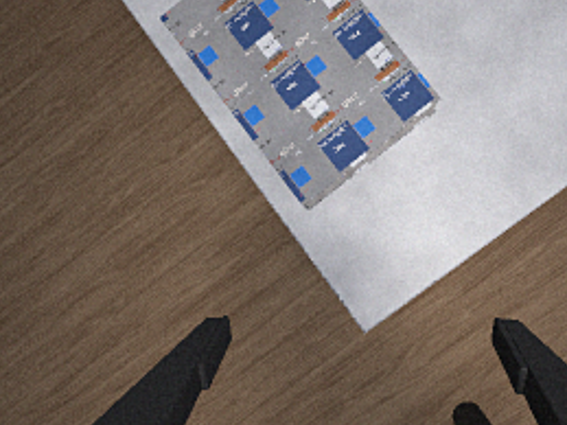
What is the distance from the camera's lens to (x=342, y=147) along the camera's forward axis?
1.280ft

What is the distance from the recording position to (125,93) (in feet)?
5.05

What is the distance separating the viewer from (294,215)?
0.43m

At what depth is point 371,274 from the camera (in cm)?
40.1

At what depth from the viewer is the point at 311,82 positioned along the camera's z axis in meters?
0.41

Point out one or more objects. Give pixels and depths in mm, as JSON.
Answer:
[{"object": "book", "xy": [301, 62], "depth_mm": 409}]

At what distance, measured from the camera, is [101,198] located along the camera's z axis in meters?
1.51

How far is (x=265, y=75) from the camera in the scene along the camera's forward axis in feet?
1.36

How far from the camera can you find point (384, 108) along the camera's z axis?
1.267 feet
